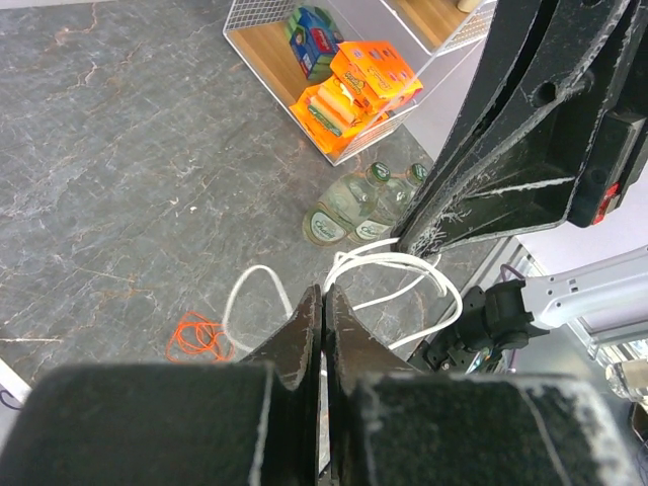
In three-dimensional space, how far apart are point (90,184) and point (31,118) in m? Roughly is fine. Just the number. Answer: 0.10
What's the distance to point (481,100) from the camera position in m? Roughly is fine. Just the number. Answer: 0.16
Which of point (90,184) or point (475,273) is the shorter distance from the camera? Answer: point (90,184)
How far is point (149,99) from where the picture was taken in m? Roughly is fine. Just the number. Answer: 0.56
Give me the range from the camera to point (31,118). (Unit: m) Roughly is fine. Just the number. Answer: 0.47
